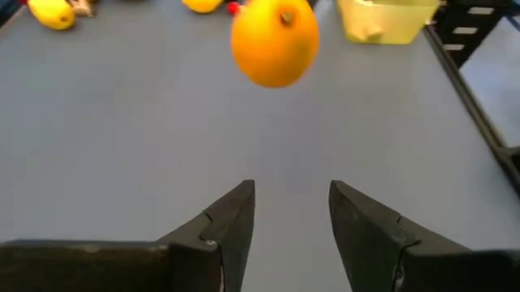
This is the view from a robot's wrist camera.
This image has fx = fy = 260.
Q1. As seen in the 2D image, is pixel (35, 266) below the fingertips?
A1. yes

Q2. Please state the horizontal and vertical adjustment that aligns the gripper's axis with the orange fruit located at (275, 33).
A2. left 3 millimeters, then up 66 millimeters

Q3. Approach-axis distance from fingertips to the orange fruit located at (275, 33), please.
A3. 61 millimeters

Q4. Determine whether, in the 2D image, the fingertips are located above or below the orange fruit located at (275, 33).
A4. below

